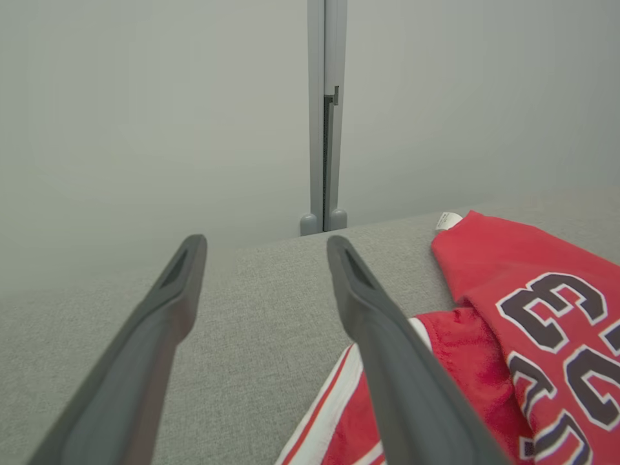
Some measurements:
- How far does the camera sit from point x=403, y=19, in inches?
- 22.0 in
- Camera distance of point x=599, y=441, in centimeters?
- 15.9 cm
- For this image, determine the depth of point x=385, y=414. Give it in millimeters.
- 68 mm
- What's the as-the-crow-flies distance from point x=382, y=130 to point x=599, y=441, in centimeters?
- 58.4 cm
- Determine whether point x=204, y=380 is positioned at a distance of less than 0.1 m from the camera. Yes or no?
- no
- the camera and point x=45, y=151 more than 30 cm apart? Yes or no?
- yes
